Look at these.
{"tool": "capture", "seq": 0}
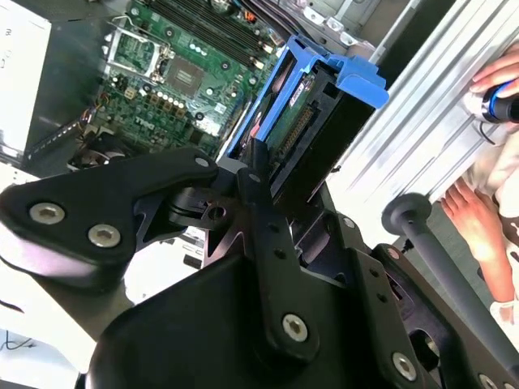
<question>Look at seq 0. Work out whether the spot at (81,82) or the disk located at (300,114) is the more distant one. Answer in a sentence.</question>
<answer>Of the spot at (81,82) and the disk located at (300,114), the one with the larger depth is the spot at (81,82).</answer>
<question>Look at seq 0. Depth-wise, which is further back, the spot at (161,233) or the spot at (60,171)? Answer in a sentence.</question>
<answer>When the spot at (161,233) and the spot at (60,171) are compared by camera distance, the farther is the spot at (60,171).</answer>
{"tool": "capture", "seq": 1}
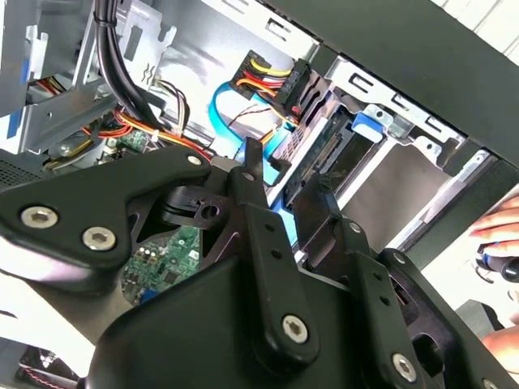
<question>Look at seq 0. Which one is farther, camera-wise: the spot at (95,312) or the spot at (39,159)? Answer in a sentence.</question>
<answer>Given the spot at (95,312) and the spot at (39,159), the farther one from the lens is the spot at (39,159).</answer>
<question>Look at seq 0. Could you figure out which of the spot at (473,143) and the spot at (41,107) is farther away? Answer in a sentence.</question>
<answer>Of the spot at (473,143) and the spot at (41,107), the more distant from the viewpoint is the spot at (473,143).</answer>
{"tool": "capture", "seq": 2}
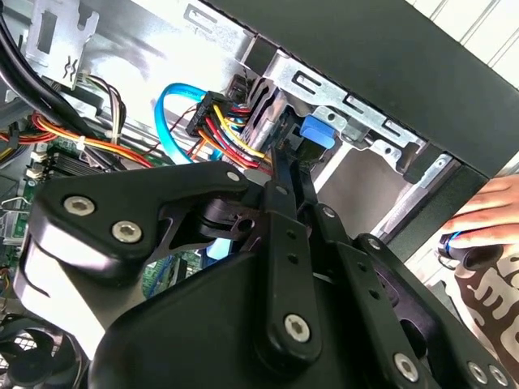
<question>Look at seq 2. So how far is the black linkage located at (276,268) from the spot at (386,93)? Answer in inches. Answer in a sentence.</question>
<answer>Between the black linkage located at (276,268) and the spot at (386,93), the distance is 3.7 inches.</answer>
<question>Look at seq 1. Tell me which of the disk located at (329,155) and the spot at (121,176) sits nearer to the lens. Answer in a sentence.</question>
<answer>From the camera's viewpoint, the closer of the disk located at (329,155) and the spot at (121,176) is the spot at (121,176).</answer>
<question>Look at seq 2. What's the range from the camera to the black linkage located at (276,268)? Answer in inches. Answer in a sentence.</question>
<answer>Along the camera's viewing axis, the black linkage located at (276,268) is 3.0 inches out.</answer>
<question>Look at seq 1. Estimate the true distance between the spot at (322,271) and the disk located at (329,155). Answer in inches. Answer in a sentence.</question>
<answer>The distance separating the spot at (322,271) and the disk located at (329,155) is roughly 3.6 inches.</answer>
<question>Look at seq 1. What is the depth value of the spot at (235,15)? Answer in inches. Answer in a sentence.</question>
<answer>The estimated depth of the spot at (235,15) from the camera is 5.6 inches.</answer>
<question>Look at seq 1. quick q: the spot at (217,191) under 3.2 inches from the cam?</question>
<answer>No</answer>
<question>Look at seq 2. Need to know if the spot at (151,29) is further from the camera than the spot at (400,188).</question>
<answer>Yes</answer>
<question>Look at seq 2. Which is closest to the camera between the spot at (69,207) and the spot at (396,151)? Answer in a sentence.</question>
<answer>Out of the spot at (69,207) and the spot at (396,151), closest to the camera is the spot at (69,207).</answer>
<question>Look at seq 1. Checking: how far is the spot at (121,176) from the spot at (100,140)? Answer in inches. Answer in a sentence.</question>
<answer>The direct distance between the spot at (121,176) and the spot at (100,140) works out to 11.2 inches.</answer>
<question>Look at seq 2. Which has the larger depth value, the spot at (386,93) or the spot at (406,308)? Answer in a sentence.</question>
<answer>Comparing the spot at (406,308) and the spot at (386,93), the more distant object is the spot at (386,93).</answer>
